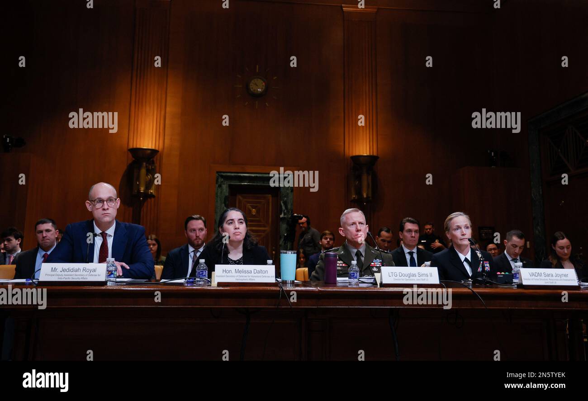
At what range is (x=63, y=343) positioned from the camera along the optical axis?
2250 millimetres

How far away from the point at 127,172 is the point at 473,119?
5061 mm

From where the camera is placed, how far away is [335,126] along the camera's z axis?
7.12 m

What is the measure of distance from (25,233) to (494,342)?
217 inches

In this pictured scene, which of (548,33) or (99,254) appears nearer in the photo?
(99,254)

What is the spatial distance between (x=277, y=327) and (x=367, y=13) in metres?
6.08

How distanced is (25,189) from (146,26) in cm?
275

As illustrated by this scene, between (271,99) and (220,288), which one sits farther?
(271,99)

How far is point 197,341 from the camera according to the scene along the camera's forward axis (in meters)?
2.35

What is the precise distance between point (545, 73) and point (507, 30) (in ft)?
4.01

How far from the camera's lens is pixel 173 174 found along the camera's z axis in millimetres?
6730

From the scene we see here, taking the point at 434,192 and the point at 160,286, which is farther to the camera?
the point at 434,192

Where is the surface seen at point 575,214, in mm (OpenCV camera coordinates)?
(3303, 170, 5738)

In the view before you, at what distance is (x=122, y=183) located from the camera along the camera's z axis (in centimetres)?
666

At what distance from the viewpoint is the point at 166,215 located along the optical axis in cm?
663

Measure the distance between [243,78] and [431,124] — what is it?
285cm

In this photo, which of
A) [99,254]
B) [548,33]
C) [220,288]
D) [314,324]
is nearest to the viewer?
[220,288]

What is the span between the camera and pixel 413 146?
7.16 metres

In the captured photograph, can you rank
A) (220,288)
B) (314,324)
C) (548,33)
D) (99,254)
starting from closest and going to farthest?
1. (220,288)
2. (314,324)
3. (99,254)
4. (548,33)

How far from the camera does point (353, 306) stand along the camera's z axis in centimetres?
203

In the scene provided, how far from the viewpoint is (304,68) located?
7.19 metres

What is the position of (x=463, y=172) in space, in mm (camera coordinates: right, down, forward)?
(2302, -380, 6629)

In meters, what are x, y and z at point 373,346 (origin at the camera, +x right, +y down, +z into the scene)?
(0.39, 0.72, 2.41)
